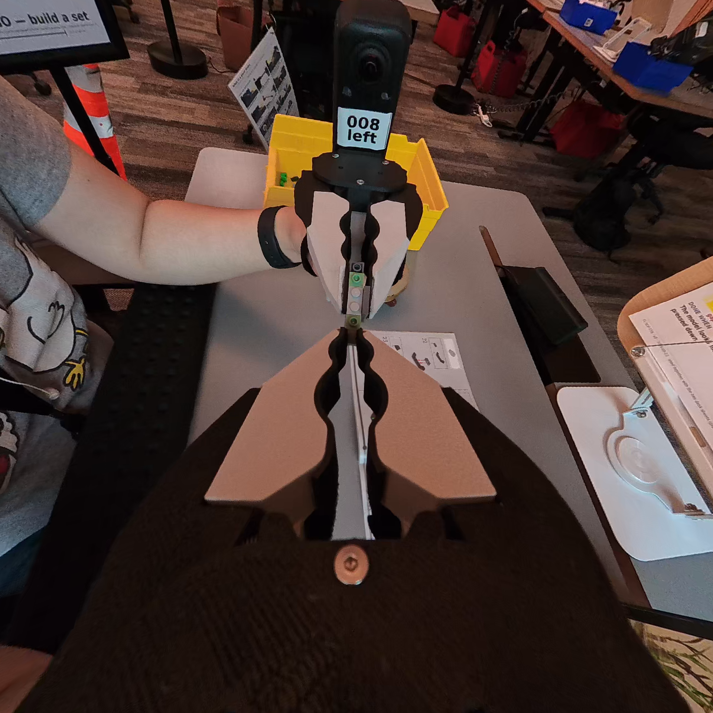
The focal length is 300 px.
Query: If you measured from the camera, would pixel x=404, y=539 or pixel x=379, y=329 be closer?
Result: Pixel x=404, y=539
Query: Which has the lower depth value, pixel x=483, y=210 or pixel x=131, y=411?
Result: Pixel x=131, y=411
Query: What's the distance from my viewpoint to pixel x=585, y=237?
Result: 200.9 centimetres
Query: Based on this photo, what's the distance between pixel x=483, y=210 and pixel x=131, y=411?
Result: 75.8 centimetres
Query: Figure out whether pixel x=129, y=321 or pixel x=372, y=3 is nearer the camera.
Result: Pixel x=372, y=3
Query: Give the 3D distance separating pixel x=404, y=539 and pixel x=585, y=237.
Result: 261.6 centimetres
